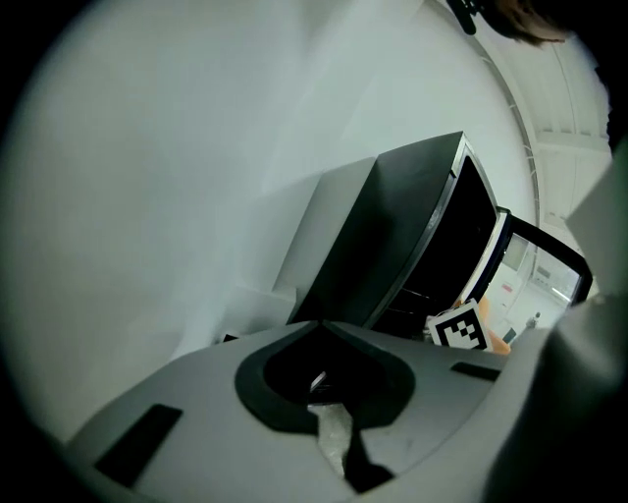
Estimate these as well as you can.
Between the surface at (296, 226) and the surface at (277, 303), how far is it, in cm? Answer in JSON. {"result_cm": 31.6}
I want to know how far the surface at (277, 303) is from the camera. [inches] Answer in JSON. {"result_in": 22.3}
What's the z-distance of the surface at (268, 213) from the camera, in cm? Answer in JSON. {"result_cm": 45.8}
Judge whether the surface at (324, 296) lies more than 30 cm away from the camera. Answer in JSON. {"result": true}
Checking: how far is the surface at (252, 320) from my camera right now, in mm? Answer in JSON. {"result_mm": 579}
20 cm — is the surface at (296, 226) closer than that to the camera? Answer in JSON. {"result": false}
